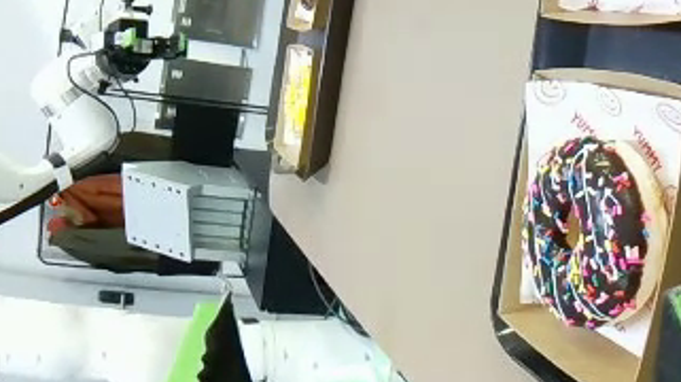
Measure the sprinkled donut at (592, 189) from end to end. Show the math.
Actual size: about 8.9 cm
Opposite edges: (582, 324), (605, 143)
Size in pixels = sqrt((605 - 582)^2 + (324 - 143)^2) = 182 px
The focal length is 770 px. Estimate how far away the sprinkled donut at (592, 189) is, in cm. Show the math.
Distance = focal length * actual size / size in pixels = 770 * 8.9 / 182 = 37.7 cm
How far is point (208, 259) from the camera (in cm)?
208.4
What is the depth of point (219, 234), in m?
2.096
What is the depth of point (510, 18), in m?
0.545
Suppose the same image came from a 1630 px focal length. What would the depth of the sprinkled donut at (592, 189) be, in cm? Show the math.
Distance = focal length * actual size / size in pixels = 1630 * 8.9 / 182 = 79.7 cm
